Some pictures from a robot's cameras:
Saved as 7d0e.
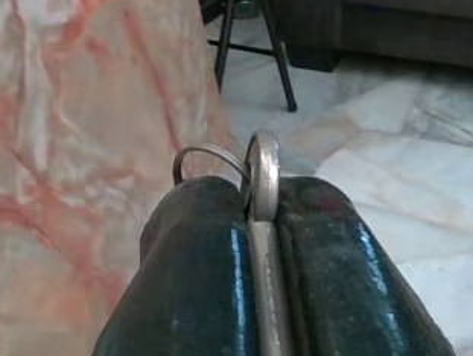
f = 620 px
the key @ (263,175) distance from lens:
86mm
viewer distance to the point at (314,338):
63mm
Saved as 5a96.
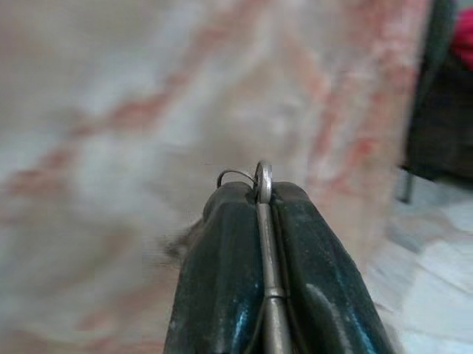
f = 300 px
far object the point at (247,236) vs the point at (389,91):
The point at (389,91)
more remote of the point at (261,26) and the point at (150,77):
The point at (261,26)
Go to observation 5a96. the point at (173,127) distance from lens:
198mm
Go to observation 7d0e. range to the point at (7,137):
569mm
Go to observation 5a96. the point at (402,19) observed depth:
412mm
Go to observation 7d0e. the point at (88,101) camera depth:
675mm
